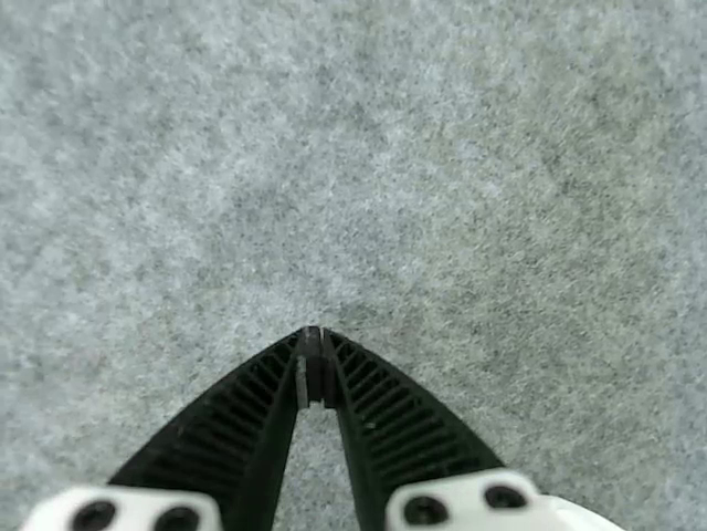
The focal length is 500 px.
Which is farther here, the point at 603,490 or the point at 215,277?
the point at 603,490

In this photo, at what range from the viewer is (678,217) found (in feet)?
0.473

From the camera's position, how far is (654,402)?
0.502 ft

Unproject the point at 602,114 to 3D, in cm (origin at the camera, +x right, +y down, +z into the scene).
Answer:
(7.1, -3.9, 13.7)

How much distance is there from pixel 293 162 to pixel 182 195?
0.029m

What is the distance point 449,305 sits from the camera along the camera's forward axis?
0.139m

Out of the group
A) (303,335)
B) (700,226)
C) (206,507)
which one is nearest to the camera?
(206,507)

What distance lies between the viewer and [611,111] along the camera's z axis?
0.137 metres

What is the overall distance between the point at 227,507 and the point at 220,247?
6.9cm

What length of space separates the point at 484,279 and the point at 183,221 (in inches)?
3.23

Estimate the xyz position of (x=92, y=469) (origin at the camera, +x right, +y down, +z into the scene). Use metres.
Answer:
(-0.067, 0.057, 0.136)

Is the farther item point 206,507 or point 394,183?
point 394,183

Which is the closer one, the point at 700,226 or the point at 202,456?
the point at 202,456

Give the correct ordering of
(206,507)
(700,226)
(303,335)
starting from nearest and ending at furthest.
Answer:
(206,507)
(303,335)
(700,226)

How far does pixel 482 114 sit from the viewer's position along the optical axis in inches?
5.24

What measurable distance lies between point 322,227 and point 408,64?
47mm

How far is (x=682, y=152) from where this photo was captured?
141 mm

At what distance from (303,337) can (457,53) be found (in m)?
0.083

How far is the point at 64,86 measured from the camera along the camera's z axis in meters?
0.121

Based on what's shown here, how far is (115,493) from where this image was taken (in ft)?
0.242

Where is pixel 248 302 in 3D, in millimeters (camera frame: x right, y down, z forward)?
(-25, 12, 133)

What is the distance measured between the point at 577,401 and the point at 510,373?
23mm

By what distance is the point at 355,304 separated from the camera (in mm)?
136
